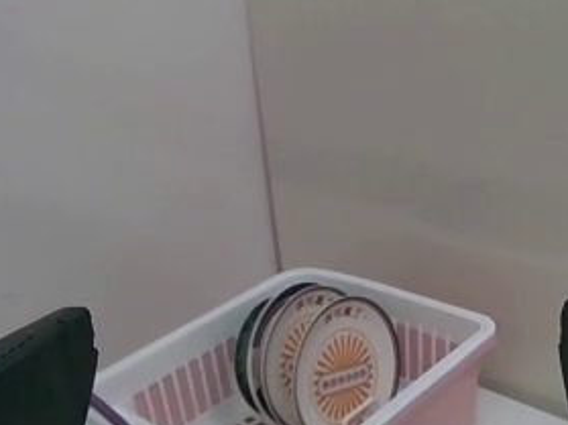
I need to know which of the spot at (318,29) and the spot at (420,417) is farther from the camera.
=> The spot at (318,29)
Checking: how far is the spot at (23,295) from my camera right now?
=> 39.0 inches
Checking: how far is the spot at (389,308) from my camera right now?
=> 39.3 inches
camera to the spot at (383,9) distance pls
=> 37.6 inches
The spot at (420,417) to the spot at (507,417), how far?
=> 8.1 inches
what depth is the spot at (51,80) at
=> 37.5 inches
